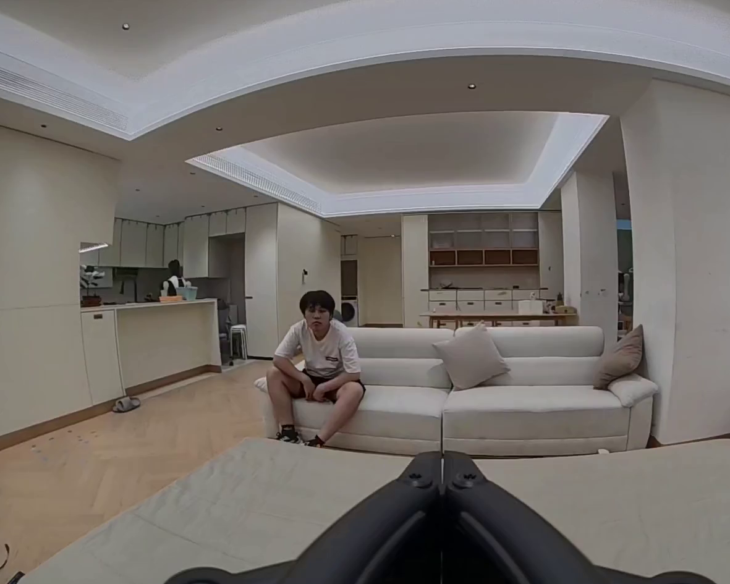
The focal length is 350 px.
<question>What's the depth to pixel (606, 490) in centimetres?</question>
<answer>approximately 73 cm</answer>
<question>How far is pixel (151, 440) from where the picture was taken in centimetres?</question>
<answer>approximately 232 cm</answer>
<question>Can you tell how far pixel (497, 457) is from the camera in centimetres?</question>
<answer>approximately 186 cm</answer>
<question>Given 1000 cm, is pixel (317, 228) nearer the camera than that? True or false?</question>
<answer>true</answer>
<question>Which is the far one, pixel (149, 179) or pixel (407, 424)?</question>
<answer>pixel (149, 179)</answer>
